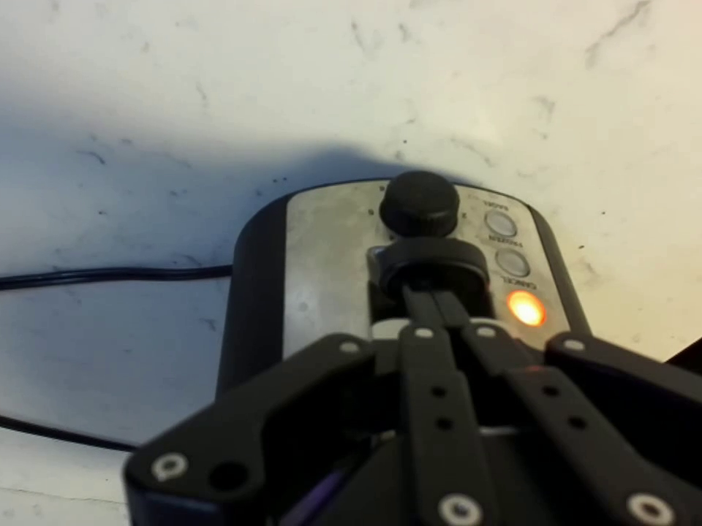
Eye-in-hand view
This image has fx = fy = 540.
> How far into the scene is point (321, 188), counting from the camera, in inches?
8.5
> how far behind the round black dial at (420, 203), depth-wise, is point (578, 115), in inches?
1.1
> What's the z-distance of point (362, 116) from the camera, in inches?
8.5
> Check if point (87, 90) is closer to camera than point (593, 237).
yes
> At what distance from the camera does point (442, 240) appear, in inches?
7.2
